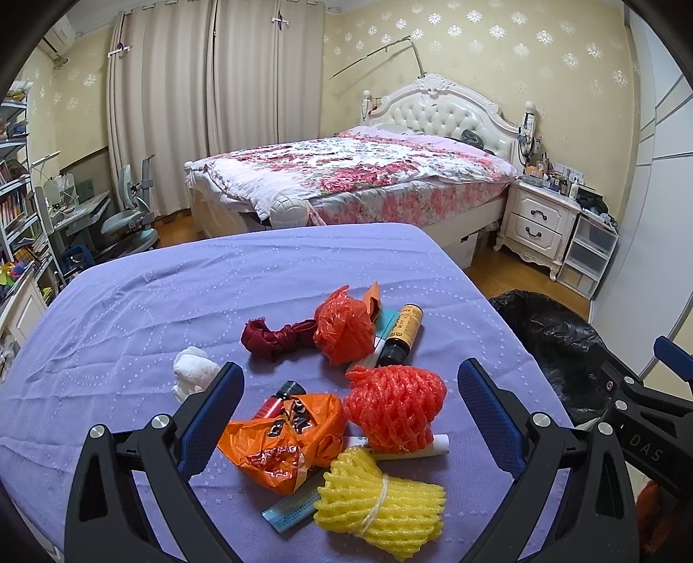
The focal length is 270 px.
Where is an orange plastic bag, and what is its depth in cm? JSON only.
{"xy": [345, 335], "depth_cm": 19.8}
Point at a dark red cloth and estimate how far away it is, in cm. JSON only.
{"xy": [263, 343], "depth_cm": 20.8}
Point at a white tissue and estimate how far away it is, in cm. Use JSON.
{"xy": [193, 368], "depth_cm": 17.2}
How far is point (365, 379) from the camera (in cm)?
14.0
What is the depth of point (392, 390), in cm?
12.4
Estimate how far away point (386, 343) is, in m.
0.223
